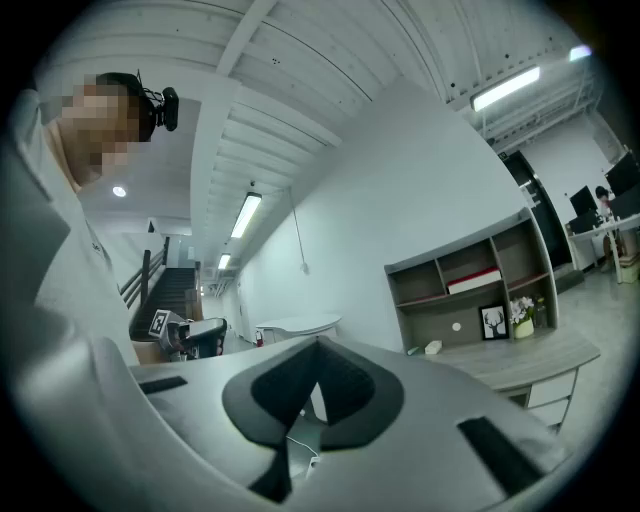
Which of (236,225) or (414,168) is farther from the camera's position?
(236,225)

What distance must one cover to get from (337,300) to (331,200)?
95.6cm

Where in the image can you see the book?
(473, 283)

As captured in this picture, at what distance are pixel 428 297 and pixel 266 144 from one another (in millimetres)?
1948

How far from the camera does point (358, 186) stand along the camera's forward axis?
1199 mm

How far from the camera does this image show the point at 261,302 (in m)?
2.687

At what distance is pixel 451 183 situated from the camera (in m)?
0.689

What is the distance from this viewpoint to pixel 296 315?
1819 mm

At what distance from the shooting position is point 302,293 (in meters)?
1.739

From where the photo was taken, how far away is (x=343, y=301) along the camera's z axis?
129.3 centimetres

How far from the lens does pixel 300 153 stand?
155.8cm

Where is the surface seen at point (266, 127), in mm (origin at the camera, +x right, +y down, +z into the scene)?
(-532, -1232, 1162)

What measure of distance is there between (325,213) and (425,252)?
981 mm

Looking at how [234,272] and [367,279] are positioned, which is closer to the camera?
[367,279]

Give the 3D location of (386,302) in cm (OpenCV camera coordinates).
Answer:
(46.5, 34.4, 100.7)

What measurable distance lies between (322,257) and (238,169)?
1440mm

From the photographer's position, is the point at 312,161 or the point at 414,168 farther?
the point at 312,161

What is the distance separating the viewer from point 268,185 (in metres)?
1.911
